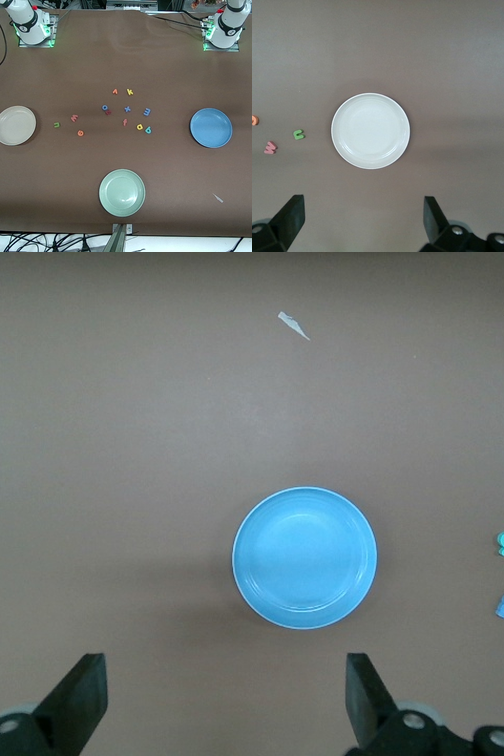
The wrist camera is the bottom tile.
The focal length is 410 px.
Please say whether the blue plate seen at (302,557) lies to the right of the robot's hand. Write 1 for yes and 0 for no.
1

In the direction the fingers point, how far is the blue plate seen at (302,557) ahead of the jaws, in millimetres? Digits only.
405

